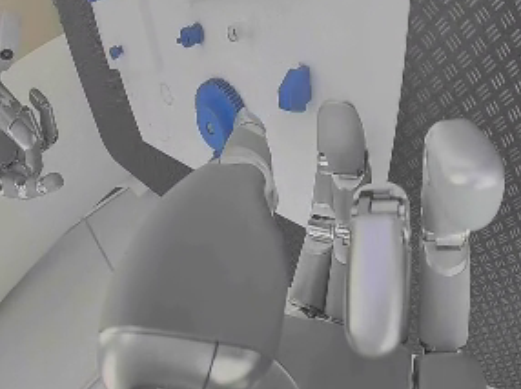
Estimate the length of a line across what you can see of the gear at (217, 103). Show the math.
Physical size ≈ 4.7 cm
Endpoints: (202, 136), (228, 82)
Size in the image = √((228 − 202)² + (136 − 82)²) = 60 px
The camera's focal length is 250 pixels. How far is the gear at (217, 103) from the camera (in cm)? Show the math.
Depth = focal length × physical size / size in the image = 250 × 4.7 / 60 = 19.6 cm
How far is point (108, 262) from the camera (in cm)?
110.5
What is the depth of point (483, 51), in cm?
8.7
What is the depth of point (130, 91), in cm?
31.2
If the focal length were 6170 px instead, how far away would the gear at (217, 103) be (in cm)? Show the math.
Depth = focal length × physical size / size in the image = 6170 × 4.7 / 60 = 483.3 cm
